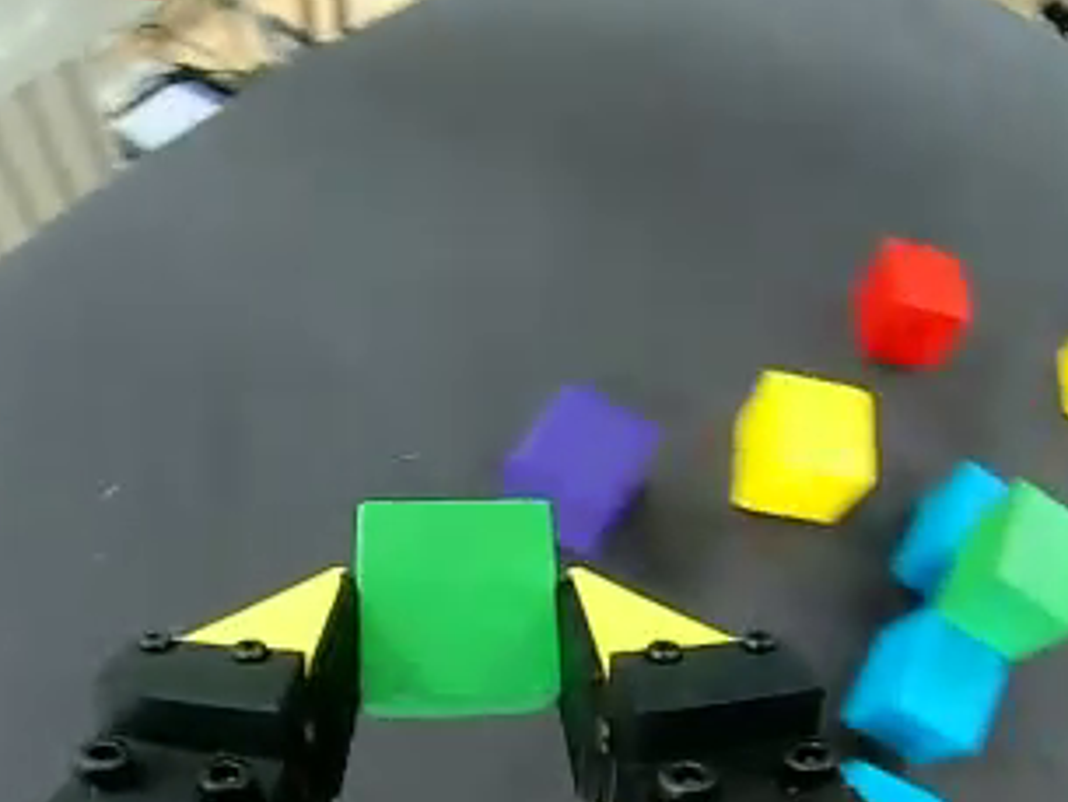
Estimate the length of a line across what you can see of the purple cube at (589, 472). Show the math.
Real size ~ 3.1 cm
Endpoints: (529, 428), (628, 500)
Size in the image = sqrt((628 - 529)**2 + (500 - 428)**2) = 122 px
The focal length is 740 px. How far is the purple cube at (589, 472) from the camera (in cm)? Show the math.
Depth = focal length * real size / size in the image = 740 * 3.1 / 122 = 18.8 cm
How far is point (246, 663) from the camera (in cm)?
7.6
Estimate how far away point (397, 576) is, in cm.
10.2
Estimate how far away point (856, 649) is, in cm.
17.5
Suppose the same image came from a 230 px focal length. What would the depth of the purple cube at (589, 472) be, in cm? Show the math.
Depth = focal length * real size / size in the image = 230 * 3.1 / 122 = 5.8 cm
